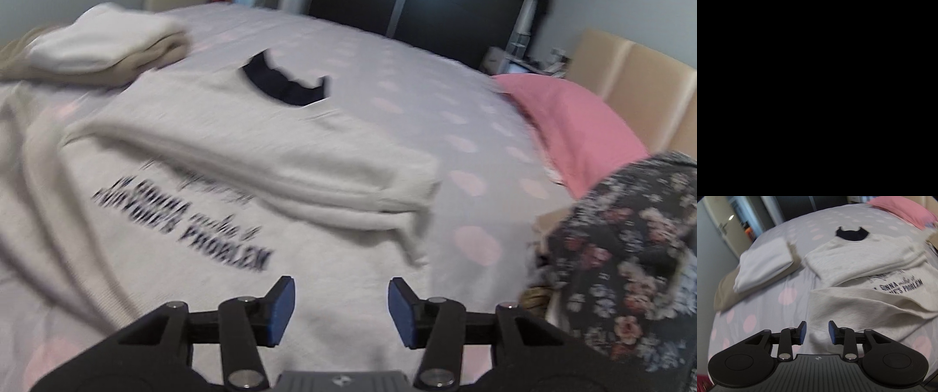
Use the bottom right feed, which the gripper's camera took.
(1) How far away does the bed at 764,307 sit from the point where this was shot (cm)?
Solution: 35.0 cm
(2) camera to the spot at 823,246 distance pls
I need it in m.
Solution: 0.423 m
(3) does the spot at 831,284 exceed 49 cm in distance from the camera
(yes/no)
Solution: no
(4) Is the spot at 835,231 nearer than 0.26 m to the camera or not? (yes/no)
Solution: no
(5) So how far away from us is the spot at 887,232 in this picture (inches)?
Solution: 17.9 in
